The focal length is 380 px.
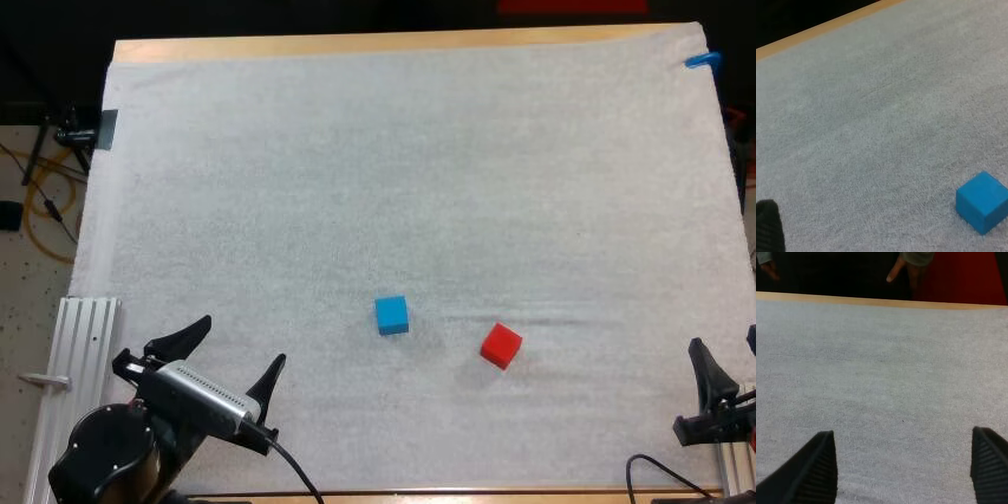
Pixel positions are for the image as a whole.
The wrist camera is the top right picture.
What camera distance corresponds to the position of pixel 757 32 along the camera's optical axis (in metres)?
0.821

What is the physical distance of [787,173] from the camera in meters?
0.417

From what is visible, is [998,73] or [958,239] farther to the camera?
[998,73]

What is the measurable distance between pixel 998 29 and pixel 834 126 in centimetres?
29.2

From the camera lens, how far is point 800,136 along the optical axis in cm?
45.8

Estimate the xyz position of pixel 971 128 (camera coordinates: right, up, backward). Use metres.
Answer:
(0.099, -0.003, -0.424)

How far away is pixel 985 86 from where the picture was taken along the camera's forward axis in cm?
47.5

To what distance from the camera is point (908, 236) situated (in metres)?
0.340

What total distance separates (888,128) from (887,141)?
0.070ft

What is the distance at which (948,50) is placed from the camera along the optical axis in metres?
0.550

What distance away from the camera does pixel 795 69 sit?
0.574 m

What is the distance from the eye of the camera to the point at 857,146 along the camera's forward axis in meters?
0.431

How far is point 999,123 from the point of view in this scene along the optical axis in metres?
0.422

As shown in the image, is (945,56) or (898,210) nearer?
(898,210)

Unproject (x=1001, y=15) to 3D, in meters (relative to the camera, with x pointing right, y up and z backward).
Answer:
(0.186, 0.171, -0.602)

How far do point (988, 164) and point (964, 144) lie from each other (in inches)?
1.40

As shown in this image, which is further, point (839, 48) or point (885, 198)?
point (839, 48)

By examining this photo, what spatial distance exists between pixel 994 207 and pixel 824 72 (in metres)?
0.337

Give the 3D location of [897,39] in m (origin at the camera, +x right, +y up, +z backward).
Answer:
(0.024, 0.134, -0.595)

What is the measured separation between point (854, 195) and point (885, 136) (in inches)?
3.35

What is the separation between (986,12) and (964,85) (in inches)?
7.81
